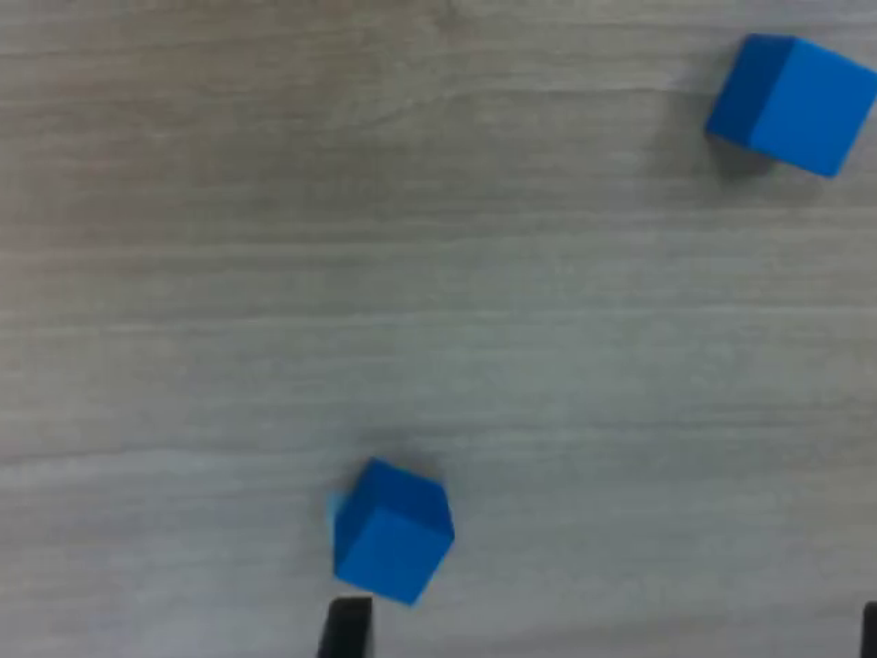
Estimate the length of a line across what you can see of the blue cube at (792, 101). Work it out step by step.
Actual size ≈ 3.4 cm
Edges: (730, 74), (858, 130)
Apparent size = √((858 - 730)² + (130 - 74)²) = 140 px
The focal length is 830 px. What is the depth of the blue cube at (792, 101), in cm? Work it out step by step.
Distance from the camera = focal length × actual size / apparent size = 830 × 3.4 / 140 = 20.2 cm
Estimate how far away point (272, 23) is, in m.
0.20
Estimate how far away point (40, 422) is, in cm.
23.2
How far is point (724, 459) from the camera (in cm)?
26.0
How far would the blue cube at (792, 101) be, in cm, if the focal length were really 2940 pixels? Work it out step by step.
Distance from the camera = focal length × actual size / apparent size = 2940 × 3.4 / 140 = 71.4 cm
